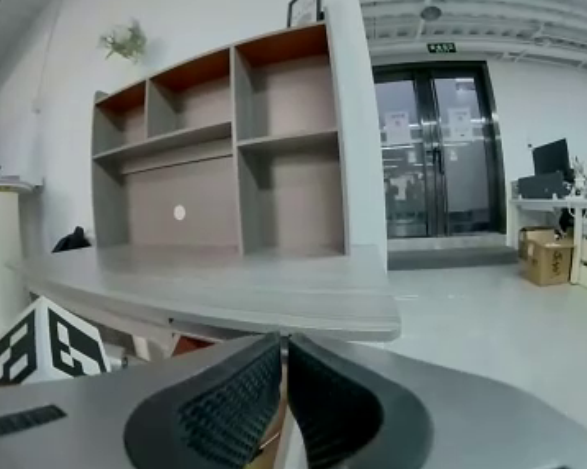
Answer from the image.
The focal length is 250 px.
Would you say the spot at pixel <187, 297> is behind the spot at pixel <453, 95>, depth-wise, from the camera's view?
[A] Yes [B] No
[B]
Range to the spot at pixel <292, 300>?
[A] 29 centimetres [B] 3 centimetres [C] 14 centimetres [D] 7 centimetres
[A]
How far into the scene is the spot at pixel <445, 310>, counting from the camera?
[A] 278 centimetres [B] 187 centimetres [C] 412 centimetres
[B]
